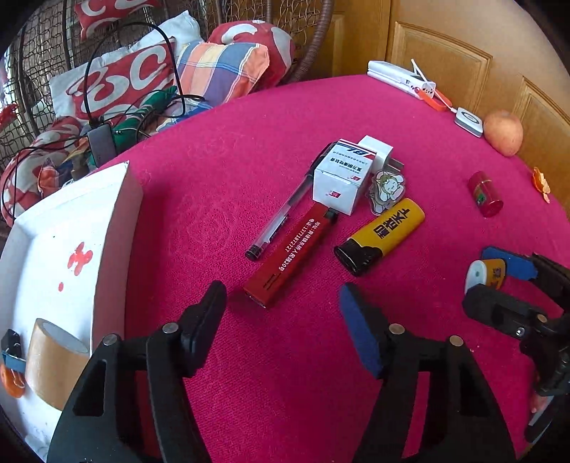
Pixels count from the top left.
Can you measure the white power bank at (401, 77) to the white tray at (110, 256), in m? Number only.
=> 0.516
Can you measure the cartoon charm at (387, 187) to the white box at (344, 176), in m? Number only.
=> 0.042
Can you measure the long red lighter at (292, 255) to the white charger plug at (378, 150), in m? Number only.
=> 0.117
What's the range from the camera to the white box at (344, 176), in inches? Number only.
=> 5.3
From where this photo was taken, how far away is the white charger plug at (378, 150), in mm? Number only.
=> 162
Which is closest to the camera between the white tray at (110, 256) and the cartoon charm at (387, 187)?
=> white tray
